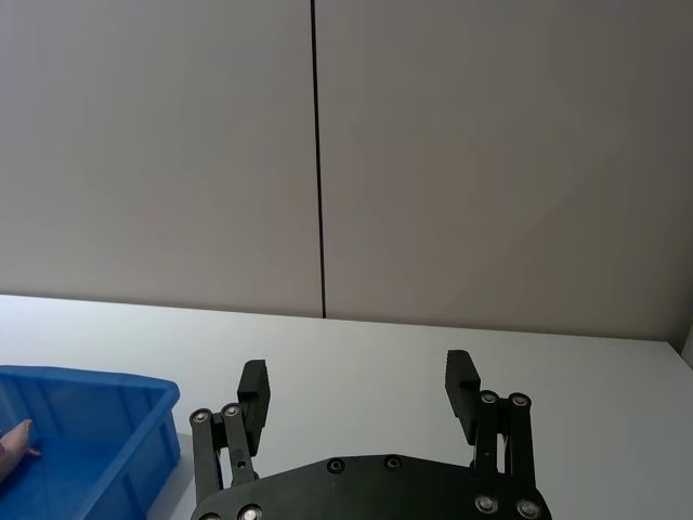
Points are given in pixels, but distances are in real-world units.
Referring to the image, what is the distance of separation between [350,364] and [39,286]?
483 millimetres

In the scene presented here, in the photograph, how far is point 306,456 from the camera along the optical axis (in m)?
0.36

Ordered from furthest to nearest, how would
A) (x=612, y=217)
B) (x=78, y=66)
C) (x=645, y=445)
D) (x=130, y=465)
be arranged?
(x=78, y=66)
(x=612, y=217)
(x=645, y=445)
(x=130, y=465)

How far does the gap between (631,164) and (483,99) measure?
6.40 inches

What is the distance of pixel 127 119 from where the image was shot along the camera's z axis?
19.61 inches

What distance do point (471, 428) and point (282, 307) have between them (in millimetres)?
445

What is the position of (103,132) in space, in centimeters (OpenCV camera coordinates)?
(-29.1, -15.4, 50.9)

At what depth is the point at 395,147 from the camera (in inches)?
18.14

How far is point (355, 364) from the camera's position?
1.552ft

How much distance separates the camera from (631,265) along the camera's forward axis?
0.47 metres

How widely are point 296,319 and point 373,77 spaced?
0.30 metres

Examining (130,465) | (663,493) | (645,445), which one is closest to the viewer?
(130,465)

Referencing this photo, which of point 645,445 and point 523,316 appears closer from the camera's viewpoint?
point 645,445

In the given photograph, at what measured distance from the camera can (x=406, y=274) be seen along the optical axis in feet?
1.71

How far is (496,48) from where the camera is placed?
0.40 m

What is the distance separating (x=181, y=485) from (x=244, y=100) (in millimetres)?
380

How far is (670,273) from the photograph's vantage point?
1.513 ft

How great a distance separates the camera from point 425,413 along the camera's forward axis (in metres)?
0.40

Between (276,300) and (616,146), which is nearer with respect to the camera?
(616,146)

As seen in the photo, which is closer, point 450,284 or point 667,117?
point 667,117

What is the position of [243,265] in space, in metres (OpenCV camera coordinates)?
(-0.132, 0.007, 0.554)

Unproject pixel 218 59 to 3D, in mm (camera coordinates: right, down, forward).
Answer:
(-136, -216, 454)

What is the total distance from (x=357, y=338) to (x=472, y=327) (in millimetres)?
147
